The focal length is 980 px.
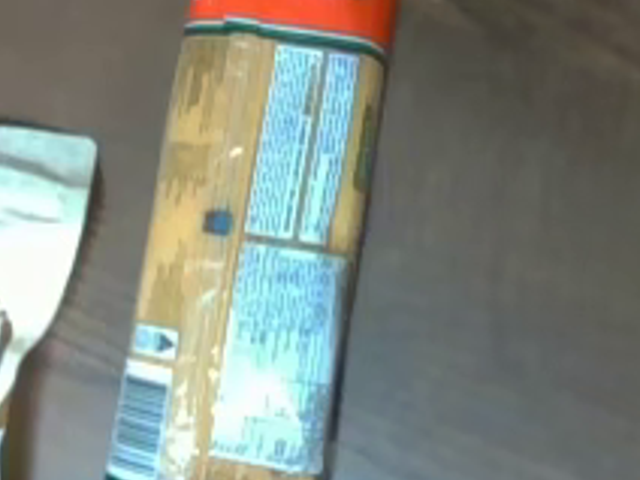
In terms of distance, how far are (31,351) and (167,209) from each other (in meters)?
0.088

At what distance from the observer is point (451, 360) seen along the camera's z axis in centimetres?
40.2

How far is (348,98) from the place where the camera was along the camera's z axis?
1.236 feet

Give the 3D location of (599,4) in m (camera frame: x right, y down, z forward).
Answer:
(0.117, -0.099, 0.407)

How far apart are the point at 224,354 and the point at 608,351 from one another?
152mm

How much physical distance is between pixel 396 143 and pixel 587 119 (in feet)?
0.257

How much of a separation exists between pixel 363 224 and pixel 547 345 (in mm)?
87

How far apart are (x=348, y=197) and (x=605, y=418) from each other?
134 millimetres

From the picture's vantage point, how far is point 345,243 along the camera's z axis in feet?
1.248

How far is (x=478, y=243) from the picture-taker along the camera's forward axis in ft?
1.327

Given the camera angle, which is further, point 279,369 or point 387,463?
point 387,463

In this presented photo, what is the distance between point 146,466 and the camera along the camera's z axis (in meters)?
0.374

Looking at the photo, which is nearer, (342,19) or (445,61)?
(342,19)

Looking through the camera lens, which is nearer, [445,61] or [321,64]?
[321,64]

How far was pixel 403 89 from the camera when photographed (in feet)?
1.345

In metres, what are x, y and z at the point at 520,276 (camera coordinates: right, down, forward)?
(0.080, 0.014, 0.403)

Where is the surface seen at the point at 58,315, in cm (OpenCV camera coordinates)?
(-11.0, 3.1, 41.2)

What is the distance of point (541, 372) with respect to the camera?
400 millimetres

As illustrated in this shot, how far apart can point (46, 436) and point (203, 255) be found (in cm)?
10.7

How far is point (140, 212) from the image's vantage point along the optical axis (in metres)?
0.413

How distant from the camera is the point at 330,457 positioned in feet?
1.320
